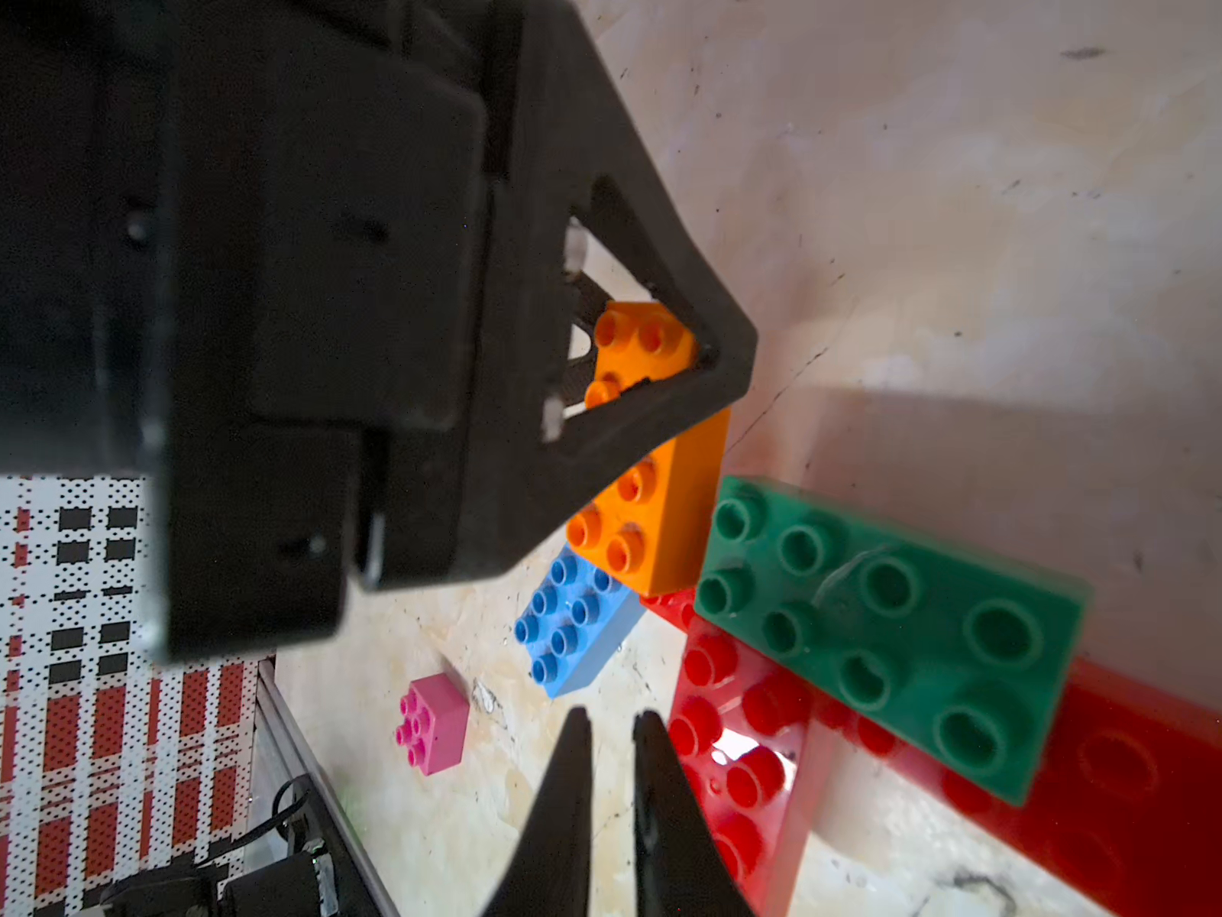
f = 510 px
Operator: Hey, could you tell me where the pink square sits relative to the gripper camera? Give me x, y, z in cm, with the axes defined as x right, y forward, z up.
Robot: [-8.0, 25.5, -13.1]
